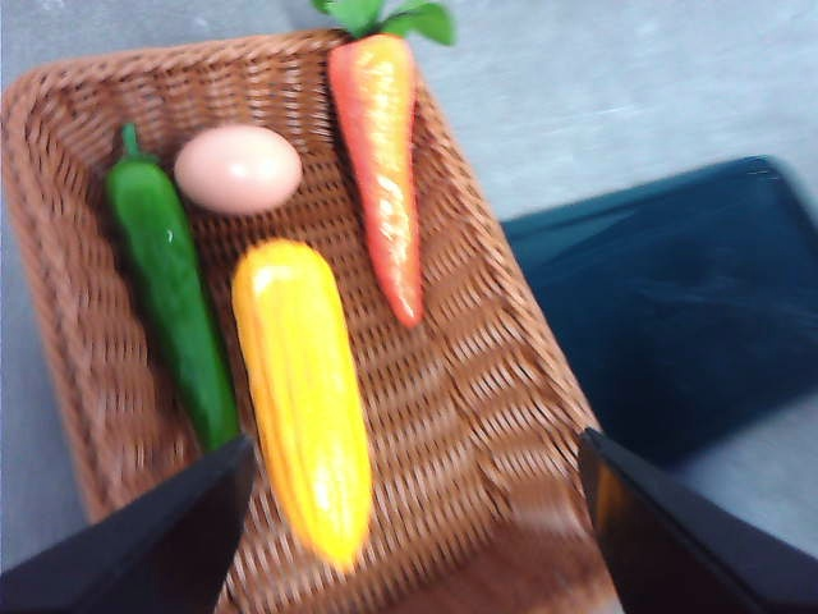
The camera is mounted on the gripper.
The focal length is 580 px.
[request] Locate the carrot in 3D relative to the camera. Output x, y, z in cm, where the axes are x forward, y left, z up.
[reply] [28.7, 1.9, 7.6]
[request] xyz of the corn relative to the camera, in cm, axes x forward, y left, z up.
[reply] [24.0, 4.8, -3.4]
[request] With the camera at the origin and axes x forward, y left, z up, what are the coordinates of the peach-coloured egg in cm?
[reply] [27.9, 8.6, 6.7]
